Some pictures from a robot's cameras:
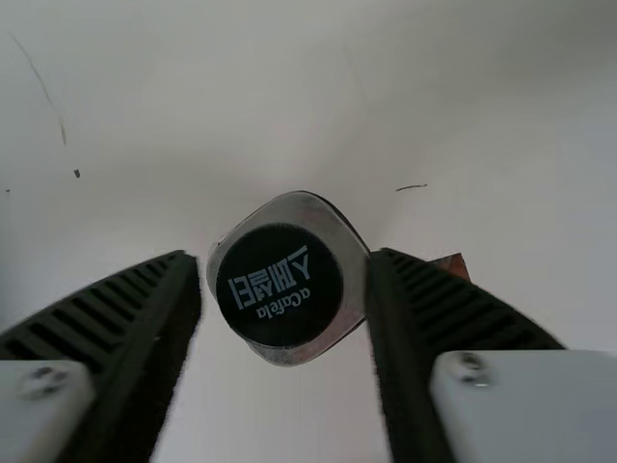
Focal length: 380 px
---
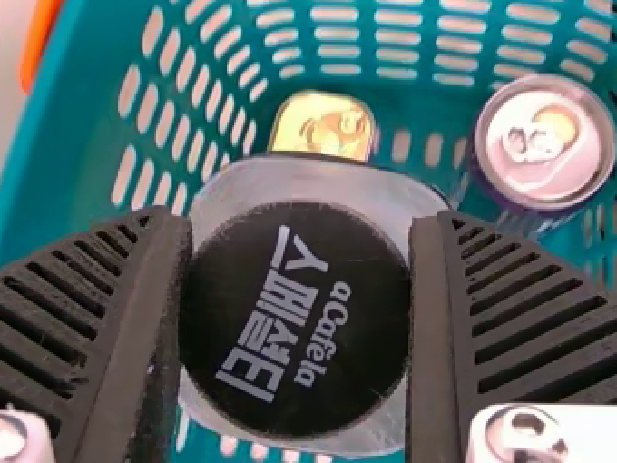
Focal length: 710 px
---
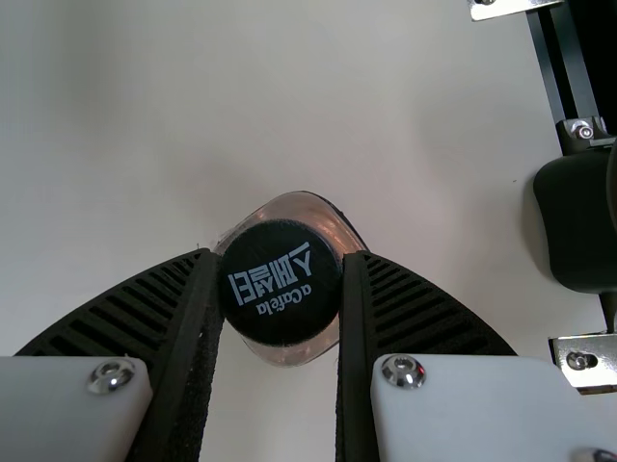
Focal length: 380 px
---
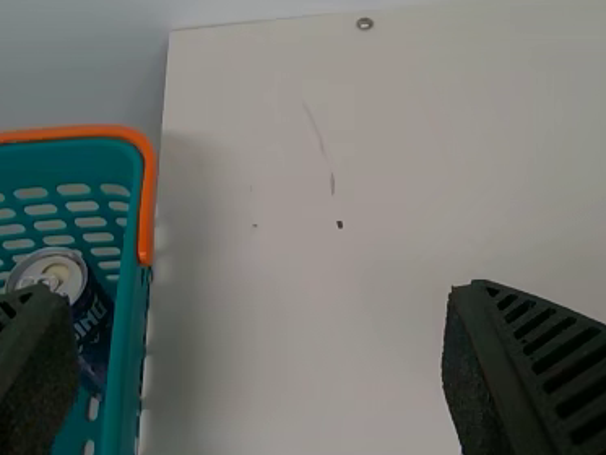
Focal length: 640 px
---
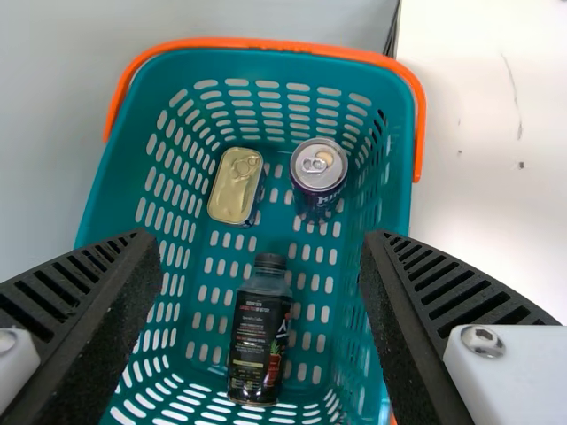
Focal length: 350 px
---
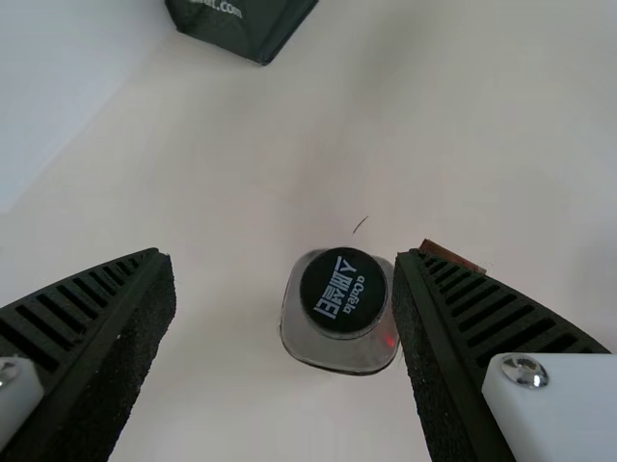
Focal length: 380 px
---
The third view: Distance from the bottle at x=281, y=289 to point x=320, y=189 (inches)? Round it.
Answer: 7
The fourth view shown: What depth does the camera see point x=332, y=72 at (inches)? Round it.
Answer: 20
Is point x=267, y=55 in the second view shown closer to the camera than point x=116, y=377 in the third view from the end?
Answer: No
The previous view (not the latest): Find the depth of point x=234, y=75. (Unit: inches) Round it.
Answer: 15
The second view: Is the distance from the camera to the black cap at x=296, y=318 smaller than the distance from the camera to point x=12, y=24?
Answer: Yes
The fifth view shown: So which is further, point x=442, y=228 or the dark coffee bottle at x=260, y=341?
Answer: dark coffee bottle at x=260, y=341
